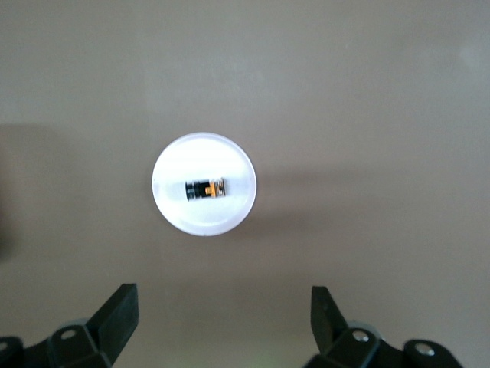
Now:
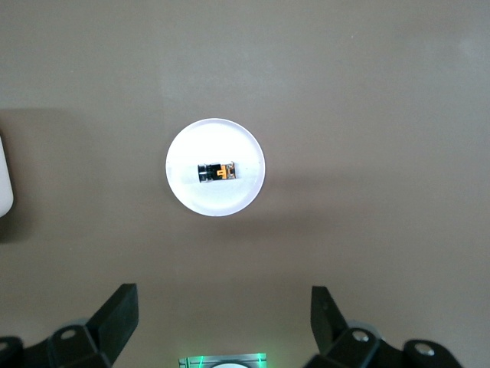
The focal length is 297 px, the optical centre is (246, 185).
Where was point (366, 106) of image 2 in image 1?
[362, 119]
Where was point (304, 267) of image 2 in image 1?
[299, 287]
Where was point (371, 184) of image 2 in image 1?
[369, 199]
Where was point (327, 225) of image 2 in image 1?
[323, 243]
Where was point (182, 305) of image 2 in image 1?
[172, 326]
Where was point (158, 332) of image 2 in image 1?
[147, 354]
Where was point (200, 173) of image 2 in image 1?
[187, 191]
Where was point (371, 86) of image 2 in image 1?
[367, 97]
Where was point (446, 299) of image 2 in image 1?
[450, 318]
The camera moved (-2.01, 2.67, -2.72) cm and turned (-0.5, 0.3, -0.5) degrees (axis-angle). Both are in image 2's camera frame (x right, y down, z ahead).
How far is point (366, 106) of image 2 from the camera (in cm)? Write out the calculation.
Match in image 1: (362, 119)
Lens distortion: small
Without the rotation = (362, 119) rotated by (0.5, -0.3, 0.5) degrees = (361, 117)
Shift in y = 117 - 106 = 11 px
Pixels from centre = 117 - 185 = -68 px
Depth = (focal length * move down - pixels from centre * move ahead) / shift = (297 * 2.67 - (-68) * (-2.72)) / 11 = (792.99 - 184.96) / 11 = 608.03 / 11 = 55.3 cm
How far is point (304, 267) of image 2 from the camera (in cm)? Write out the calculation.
Match in image 1: (299, 287)
Lens distortion: small
Without the rotation = (299, 287) rotated by (0.5, -0.3, 0.5) degrees = (296, 284)
Shift in y = 284 - 267 = 17 px
Pixels from centre = 284 - 185 = 99 px
Depth = (focal length * move down - pixels from centre * move ahead) / shift = (297 * 2.67 - 99 * (-2.72)) / 17 = (792.99 - (-269.28)) / 17 = 1062.27 / 17 = 62.5 cm
